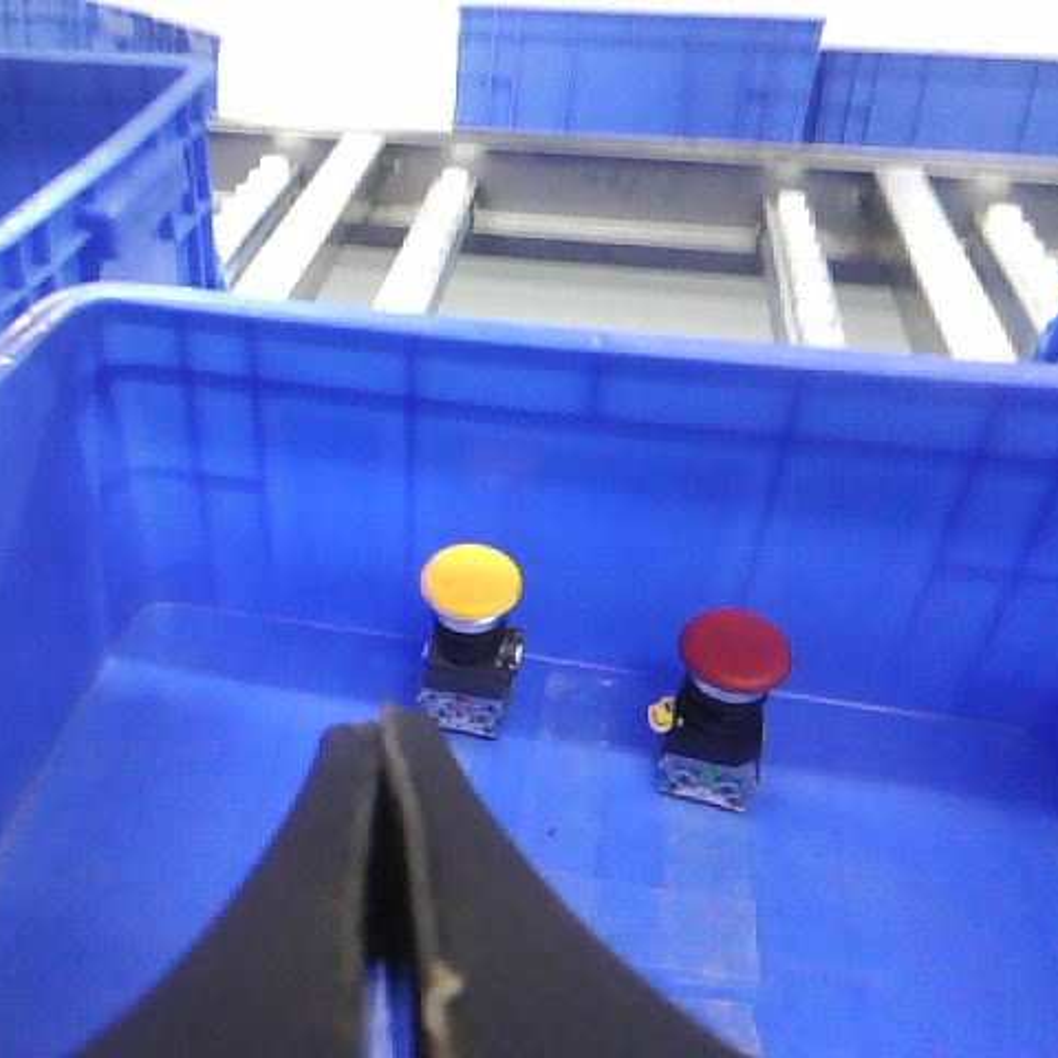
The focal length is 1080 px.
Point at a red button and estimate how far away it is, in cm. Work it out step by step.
Position in the image: (732, 649)
Opposite edges: (682, 651), (790, 651)
Apparent span = 790 - 682 = 108 px
True span ≈ 3.5 cm
Distance from the camera = focal length · true span / apparent span = 1080 · 3.5 / 108 = 35.0 cm
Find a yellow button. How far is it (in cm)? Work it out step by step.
Position in the image: (472, 583)
Opposite edges: (422, 583), (521, 583)
Apparent span = 521 - 422 = 99 px
True span ≈ 3.6 cm
Distance from the camera = focal length · true span / apparent span = 1080 · 3.6 / 99 = 39.3 cm
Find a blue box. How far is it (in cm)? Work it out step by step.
Position in the image: (541, 71)
Opposite edges: (458, 66), (813, 81)
Apparent span = √((813 - 458)² + (81 - 66)²) = 355 px
True span ≈ 32.7 cm
Distance from the camera = focal length · true span / apparent span = 1080 · 32.7 / 355 = 99.5 cm
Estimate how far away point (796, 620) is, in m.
0.417
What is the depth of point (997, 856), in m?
0.379
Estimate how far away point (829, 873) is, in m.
0.375
